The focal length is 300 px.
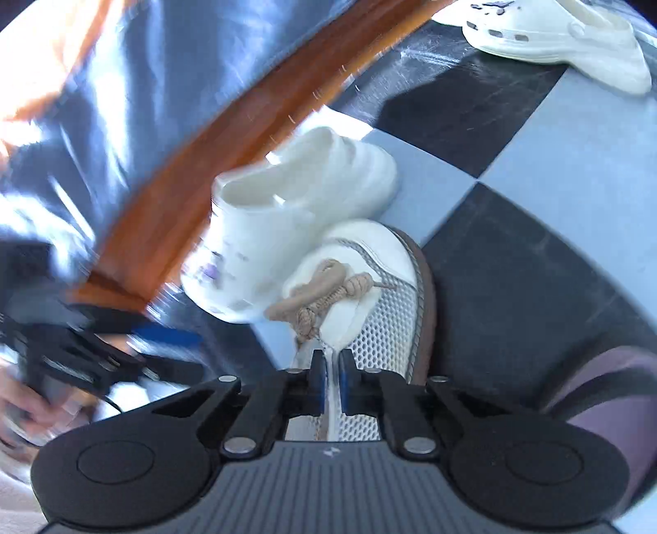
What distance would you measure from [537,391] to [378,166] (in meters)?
0.281

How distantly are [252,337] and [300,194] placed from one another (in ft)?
0.654

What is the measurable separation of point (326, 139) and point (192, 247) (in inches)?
13.96

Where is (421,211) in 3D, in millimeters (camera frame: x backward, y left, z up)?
(-320, -103, 78)

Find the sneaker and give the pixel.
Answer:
[378, 311]

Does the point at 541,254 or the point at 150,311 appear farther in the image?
the point at 150,311

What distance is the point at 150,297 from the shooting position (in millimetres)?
542

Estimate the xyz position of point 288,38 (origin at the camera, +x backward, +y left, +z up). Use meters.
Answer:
(-0.335, 0.059, 0.355)

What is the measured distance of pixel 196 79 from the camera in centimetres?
31.2

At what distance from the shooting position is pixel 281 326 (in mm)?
373

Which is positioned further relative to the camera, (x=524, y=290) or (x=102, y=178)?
(x=102, y=178)

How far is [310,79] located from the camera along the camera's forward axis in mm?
451

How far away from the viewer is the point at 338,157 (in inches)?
11.74

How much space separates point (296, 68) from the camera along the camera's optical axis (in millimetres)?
417

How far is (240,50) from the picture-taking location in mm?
316

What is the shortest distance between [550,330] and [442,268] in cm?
12.6

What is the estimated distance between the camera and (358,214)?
1.083ft

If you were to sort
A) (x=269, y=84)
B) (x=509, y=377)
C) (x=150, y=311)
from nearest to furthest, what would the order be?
(x=509, y=377) < (x=269, y=84) < (x=150, y=311)
